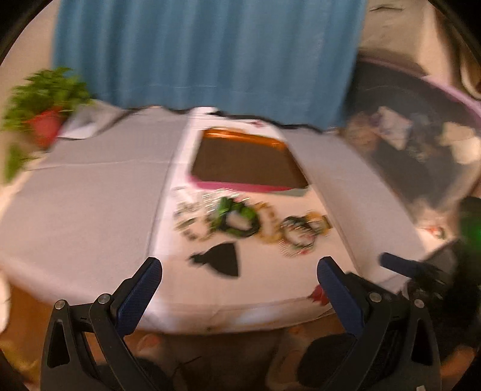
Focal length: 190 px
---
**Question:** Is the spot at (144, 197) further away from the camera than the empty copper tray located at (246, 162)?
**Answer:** No

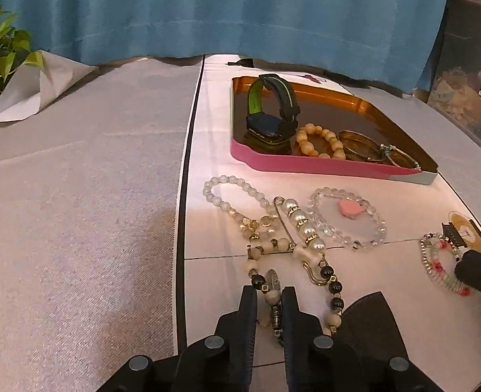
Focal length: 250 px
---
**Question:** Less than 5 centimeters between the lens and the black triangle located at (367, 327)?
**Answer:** No

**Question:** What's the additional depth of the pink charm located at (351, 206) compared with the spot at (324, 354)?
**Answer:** Looks like 12.2 centimeters.

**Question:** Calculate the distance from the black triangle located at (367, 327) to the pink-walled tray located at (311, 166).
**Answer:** Close to 14.2 centimeters.

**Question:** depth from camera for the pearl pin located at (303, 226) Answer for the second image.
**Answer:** Close to 16.6 centimeters.

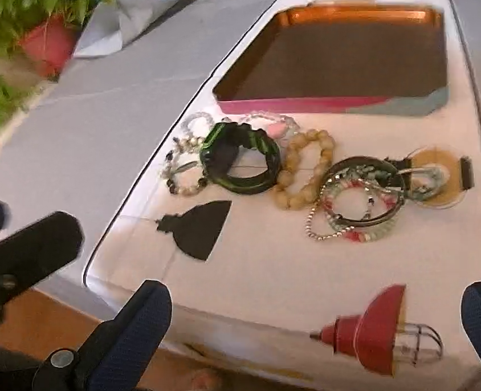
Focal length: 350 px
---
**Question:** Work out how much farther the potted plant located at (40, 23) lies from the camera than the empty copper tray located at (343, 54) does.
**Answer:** 26.6 centimeters.

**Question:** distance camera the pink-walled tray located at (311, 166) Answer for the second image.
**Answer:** That's 21.3 centimeters.

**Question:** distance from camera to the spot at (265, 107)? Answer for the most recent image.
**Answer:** 35.4 centimeters, roughly.

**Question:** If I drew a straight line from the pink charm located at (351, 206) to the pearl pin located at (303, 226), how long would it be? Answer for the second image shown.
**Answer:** Estimated: 5.0 centimeters.

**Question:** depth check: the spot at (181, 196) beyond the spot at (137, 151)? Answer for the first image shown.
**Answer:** No

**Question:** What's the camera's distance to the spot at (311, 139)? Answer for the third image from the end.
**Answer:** Approximately 64.8 centimeters.

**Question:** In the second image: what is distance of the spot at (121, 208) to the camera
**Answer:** Looks like 17.2 centimeters.

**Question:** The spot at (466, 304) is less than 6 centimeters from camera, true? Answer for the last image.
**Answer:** No

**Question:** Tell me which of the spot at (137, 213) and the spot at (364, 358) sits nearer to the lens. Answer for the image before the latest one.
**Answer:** That would be the spot at (364, 358).

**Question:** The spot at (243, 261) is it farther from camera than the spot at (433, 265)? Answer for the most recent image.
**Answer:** Yes

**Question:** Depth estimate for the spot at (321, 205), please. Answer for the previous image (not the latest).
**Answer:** Somewhere near 18.7 centimeters.

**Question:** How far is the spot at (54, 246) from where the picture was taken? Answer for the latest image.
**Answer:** Somewhere near 11.5 centimeters.

